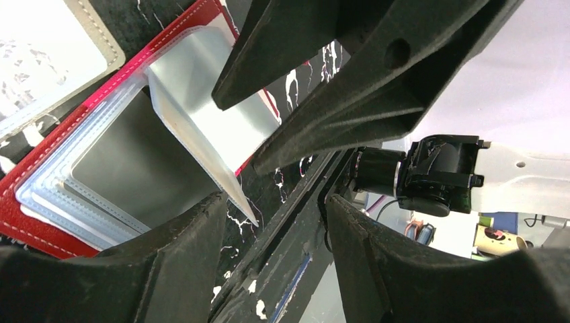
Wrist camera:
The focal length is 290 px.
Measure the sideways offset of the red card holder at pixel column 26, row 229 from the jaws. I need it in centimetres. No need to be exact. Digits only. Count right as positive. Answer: -10
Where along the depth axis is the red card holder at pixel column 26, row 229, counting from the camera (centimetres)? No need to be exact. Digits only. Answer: 12
